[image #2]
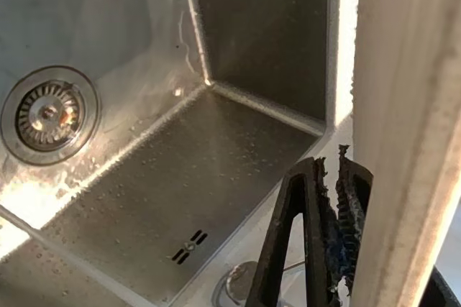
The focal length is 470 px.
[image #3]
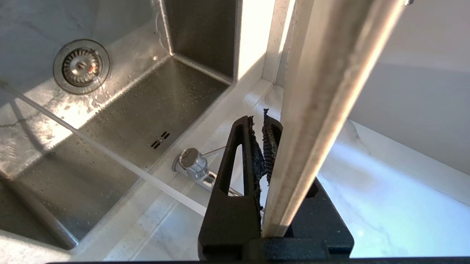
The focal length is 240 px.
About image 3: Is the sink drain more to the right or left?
Left.
